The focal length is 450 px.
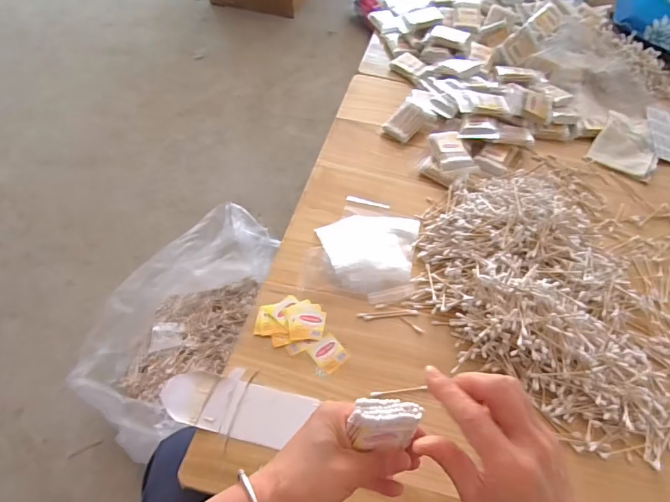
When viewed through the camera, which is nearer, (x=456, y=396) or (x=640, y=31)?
(x=456, y=396)

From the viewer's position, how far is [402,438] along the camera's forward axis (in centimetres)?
33.5

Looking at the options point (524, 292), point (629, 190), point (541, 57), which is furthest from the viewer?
point (541, 57)

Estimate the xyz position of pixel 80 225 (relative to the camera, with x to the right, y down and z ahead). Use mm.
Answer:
(-798, -76, 1475)

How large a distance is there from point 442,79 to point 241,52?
1420 millimetres

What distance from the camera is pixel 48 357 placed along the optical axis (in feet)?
3.87

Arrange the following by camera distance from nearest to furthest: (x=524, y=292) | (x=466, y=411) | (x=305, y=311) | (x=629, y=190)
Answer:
(x=466, y=411) → (x=524, y=292) → (x=305, y=311) → (x=629, y=190)

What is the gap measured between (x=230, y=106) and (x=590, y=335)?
5.190 feet

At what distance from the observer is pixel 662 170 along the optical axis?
0.71m

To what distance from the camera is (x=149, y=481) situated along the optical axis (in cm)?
54.3

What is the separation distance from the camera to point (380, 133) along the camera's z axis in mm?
784

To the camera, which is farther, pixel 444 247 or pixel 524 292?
pixel 444 247

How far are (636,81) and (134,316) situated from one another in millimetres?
1129

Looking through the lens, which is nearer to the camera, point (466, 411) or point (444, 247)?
point (466, 411)

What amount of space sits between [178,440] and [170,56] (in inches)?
72.91

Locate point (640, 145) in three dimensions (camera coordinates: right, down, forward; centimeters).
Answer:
(51.7, -17.8, 73.0)

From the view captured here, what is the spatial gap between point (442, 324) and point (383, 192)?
0.810 feet

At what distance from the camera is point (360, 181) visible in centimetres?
72.4

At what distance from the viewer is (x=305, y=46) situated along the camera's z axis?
197.7cm

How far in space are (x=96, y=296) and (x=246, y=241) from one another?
1.812 feet

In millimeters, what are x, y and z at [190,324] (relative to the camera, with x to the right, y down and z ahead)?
(-329, 170, 1038)

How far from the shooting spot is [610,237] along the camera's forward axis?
63.1 cm

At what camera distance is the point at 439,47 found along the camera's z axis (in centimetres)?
88.1
